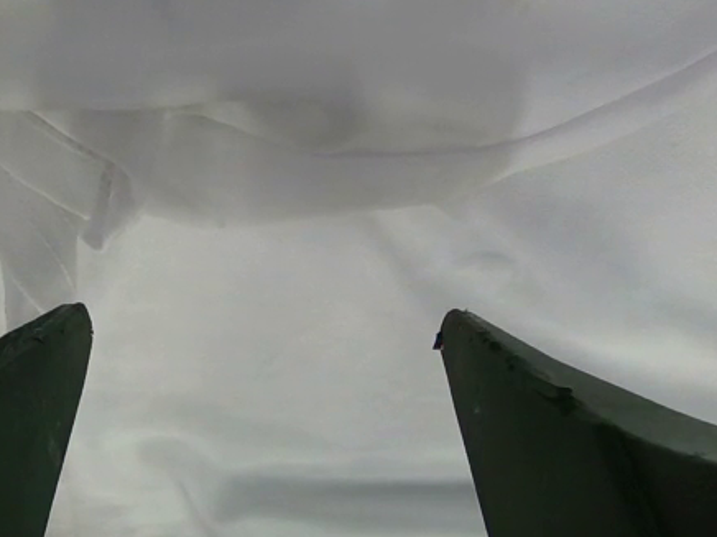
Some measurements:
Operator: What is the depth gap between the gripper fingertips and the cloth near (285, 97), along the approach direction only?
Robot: Roughly 5.5 centimeters
